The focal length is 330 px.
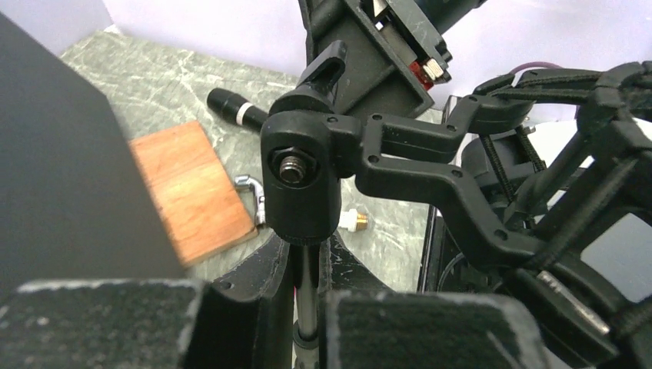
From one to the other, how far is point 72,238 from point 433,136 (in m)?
0.247

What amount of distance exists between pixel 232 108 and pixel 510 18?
42.5 centimetres

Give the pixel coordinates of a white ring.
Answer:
(241,114)

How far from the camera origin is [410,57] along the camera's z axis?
16.5 centimetres

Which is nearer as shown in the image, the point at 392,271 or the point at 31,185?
the point at 31,185

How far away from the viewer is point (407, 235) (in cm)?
41.6

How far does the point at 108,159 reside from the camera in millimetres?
364

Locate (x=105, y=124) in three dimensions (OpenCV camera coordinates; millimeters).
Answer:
(-283, -80, 424)

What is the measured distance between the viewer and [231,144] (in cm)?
49.4

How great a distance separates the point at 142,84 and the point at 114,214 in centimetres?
36.2

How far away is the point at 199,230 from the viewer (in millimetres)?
388

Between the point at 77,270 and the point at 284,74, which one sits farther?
the point at 284,74

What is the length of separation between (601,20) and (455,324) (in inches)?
23.40

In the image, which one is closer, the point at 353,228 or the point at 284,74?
the point at 353,228

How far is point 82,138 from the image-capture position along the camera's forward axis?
34.4 cm

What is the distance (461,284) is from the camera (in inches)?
14.54

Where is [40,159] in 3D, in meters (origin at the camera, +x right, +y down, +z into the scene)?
(-0.223, -0.021, 0.257)

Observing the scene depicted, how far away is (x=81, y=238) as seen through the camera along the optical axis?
0.235 metres
